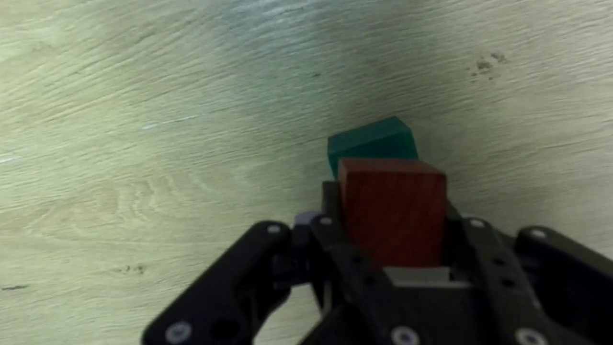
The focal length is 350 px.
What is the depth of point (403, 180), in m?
0.136
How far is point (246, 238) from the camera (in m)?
0.113
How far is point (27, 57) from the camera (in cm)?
24.7
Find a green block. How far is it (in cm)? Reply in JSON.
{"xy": [370, 140], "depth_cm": 19.8}
